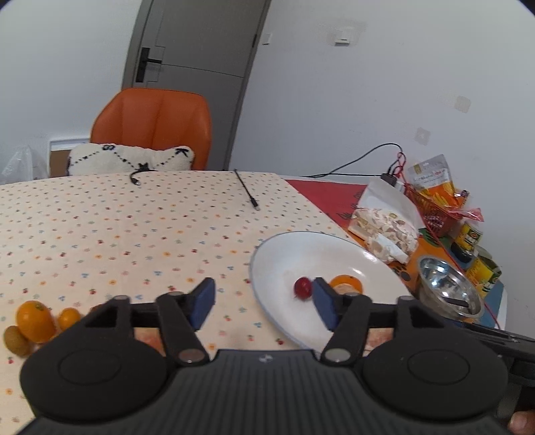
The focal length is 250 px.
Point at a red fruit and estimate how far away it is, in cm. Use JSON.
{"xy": [302, 286], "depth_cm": 26.7}
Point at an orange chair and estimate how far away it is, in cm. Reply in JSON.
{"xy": [154, 127], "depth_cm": 82.7}
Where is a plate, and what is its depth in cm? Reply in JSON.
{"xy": [301, 247], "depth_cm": 32.7}
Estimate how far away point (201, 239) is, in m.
0.333
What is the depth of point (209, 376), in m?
0.051
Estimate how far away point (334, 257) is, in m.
0.336
